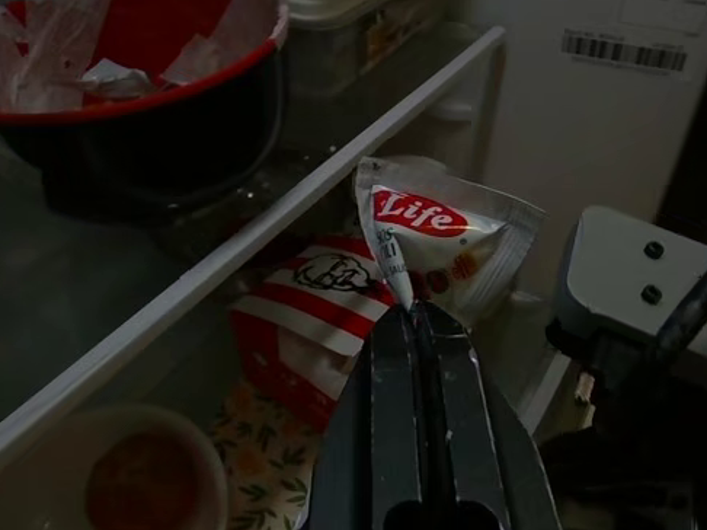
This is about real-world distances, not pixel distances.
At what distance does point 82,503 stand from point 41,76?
192mm

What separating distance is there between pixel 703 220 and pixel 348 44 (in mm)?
219

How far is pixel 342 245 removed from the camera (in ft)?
1.129

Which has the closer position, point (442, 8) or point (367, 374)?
point (367, 374)

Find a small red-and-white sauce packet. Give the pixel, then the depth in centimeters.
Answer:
(447, 236), 12.1 centimeters

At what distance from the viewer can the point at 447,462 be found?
72mm

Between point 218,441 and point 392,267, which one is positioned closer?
point 392,267

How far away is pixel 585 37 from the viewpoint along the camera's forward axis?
293mm

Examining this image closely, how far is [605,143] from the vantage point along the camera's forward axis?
320 millimetres

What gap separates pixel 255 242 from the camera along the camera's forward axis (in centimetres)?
18.8

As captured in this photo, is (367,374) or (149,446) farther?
(149,446)

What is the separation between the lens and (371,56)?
10.68 inches

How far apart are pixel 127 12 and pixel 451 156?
21.1cm

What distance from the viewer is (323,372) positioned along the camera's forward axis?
27.8 centimetres

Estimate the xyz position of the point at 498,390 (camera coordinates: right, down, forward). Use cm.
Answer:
(2.0, 1.7, 8.0)

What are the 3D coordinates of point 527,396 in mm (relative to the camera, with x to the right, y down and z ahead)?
(104, 79, 350)

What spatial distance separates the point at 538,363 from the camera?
370 mm

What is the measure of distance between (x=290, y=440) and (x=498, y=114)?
0.727ft

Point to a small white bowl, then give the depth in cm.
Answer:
(149, 495), 28.3 cm
